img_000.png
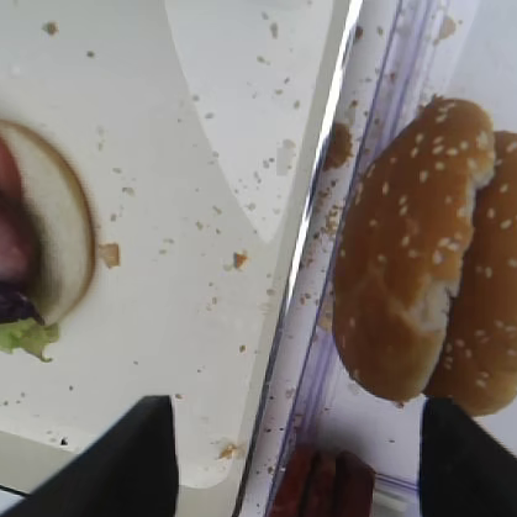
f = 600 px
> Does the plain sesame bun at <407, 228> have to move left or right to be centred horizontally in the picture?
Left.
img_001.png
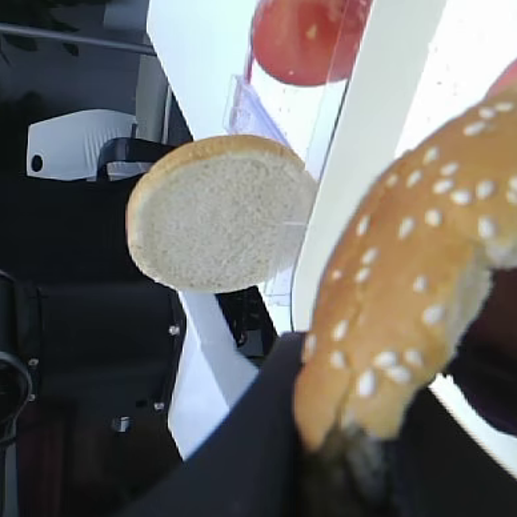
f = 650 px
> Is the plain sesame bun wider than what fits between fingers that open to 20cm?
No.
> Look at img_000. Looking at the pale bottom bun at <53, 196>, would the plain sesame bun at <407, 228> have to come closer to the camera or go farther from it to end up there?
Farther.
